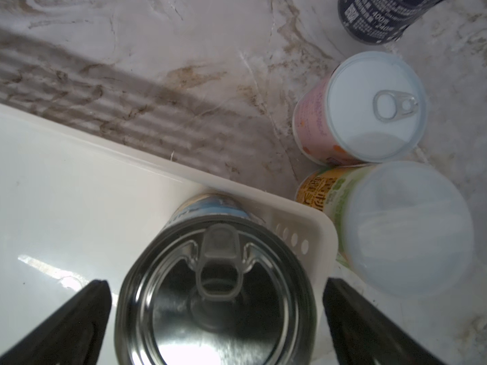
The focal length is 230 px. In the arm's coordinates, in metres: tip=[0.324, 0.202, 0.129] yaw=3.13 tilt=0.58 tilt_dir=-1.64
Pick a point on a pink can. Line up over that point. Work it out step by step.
Pink can: pixel (359, 117)
Where the gripper would land: (219, 286)
Gap right in the image ~ 0.100 m
Gap up in the image ~ 0.087 m
Image right, in the arm's axes = (cos(yaw), sin(yaw)) = (cos(3.13), sin(3.13)) = (-1.000, 0.012)
Image up, in the arm's axes = (-sin(yaw), cos(yaw)) = (-0.012, -1.000)
Move = gap right * image right + gap up * image up = 0.100 * (-1.000, 0.012) + 0.087 * (-0.012, -1.000) = (-0.101, -0.086) m
Goal = tip + move = (0.324, 0.202) + (-0.101, -0.086) = (0.223, 0.116) m
Length of the move = sqrt((-0.101)**2 + (-0.086)**2) = 0.133 m
Lined up before moving (within 0.02 m)? 0.133 >= 0.02, so no
